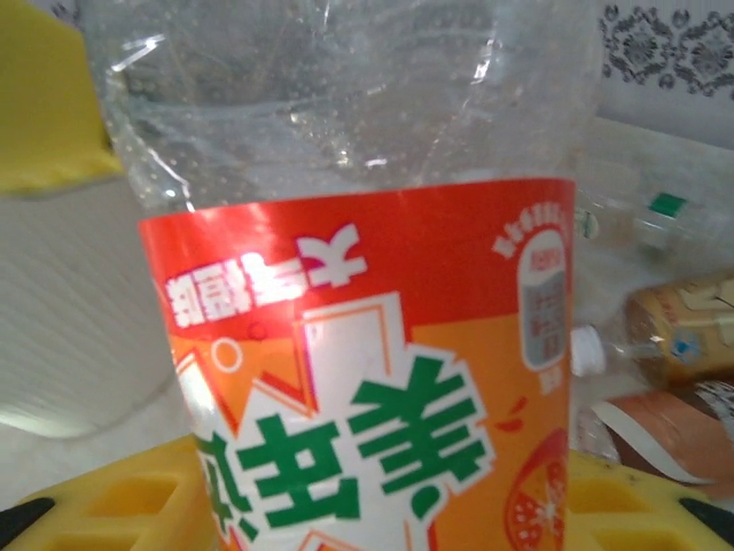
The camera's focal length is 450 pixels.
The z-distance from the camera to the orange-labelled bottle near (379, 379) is 4.7cm.
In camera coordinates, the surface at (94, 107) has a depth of 12.1cm.
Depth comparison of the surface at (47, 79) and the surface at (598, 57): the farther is the surface at (598, 57).
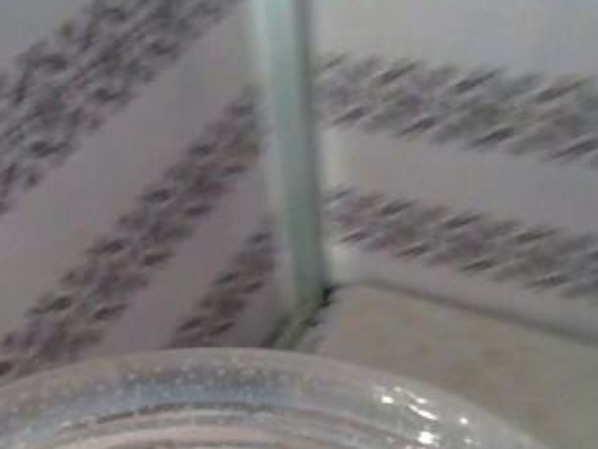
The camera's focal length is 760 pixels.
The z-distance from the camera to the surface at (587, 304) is 67.6cm.
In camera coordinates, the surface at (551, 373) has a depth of 66.4cm.
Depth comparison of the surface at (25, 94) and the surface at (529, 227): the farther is the surface at (529, 227).
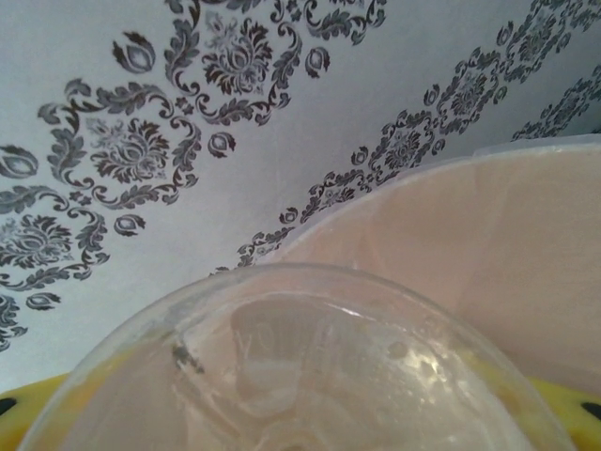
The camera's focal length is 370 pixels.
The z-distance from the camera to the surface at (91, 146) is 14.5cm.
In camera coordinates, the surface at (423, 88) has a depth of 22.7cm.
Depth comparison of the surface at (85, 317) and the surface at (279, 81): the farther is the surface at (85, 317).
